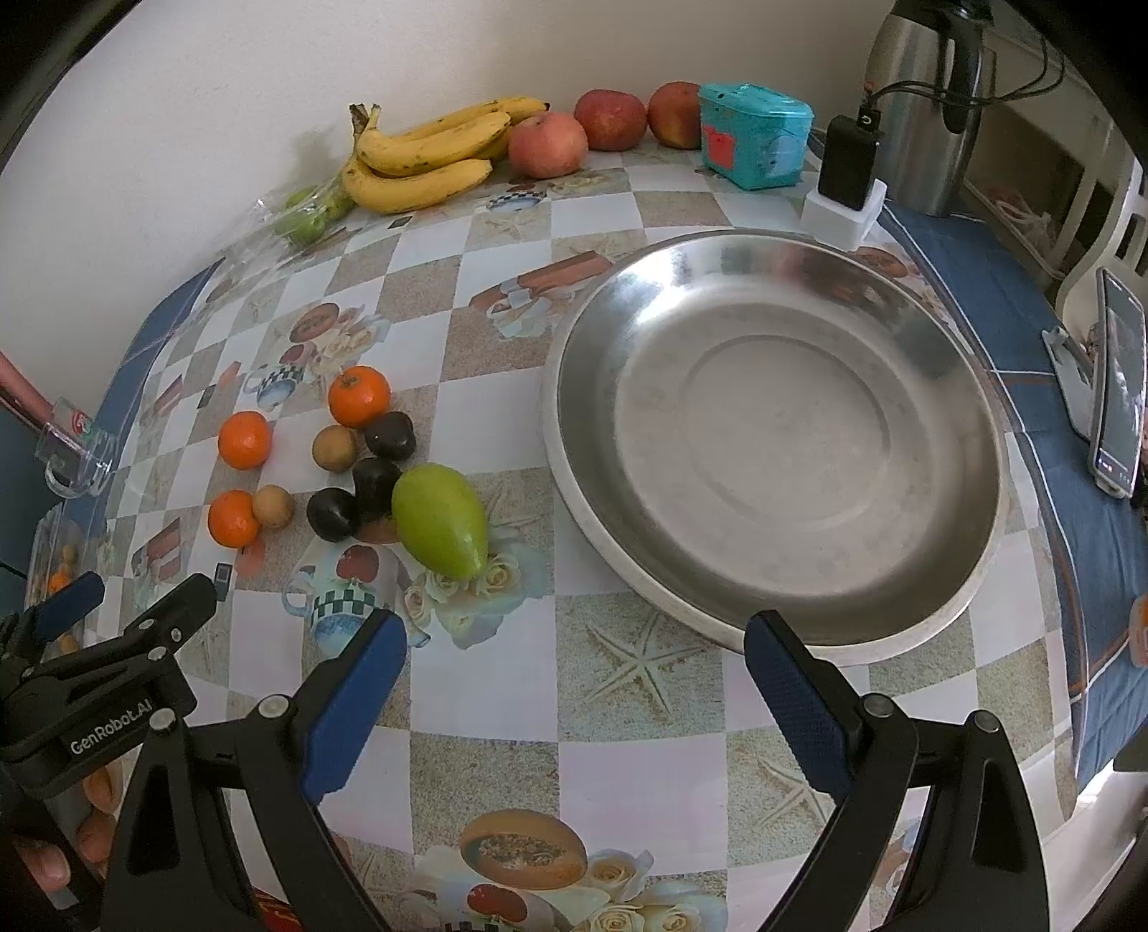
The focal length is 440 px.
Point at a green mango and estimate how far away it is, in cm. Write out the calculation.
Position in the image: (436, 509)
Edges: (439, 464), (439, 573)
Apparent size = 573 − 464 = 109 px
Physical size ≈ 4.5 cm
Distance from the camera = focal length × physical size ÷ apparent size = 440 × 4.5 ÷ 109 = 18.2 cm
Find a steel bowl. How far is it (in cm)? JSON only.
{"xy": [763, 429], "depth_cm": 19.5}
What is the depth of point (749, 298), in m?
0.224
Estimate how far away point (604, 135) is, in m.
0.314
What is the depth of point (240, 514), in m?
0.199
